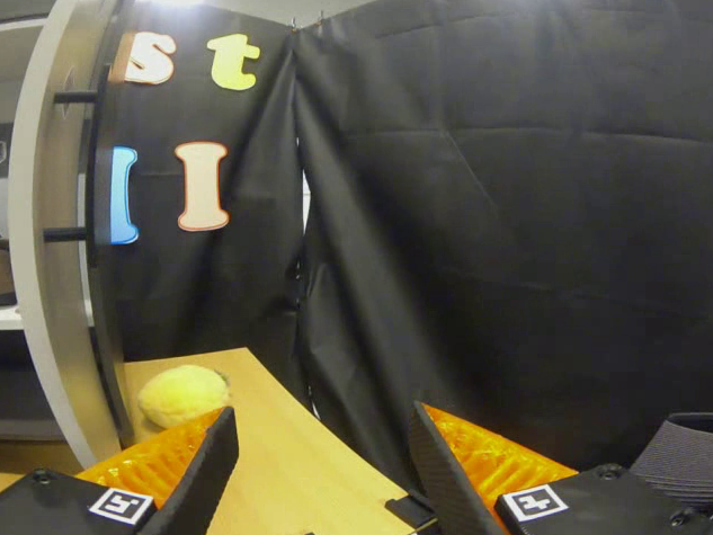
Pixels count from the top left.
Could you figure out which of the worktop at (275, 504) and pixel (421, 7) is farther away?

Pixel (421, 7)

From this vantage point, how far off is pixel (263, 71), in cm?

About 102 centimeters

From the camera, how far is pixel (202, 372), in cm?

About 65 centimeters

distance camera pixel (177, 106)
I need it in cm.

About 85 centimeters

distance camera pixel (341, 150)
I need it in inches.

About 37 inches

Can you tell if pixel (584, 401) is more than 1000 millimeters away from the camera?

No

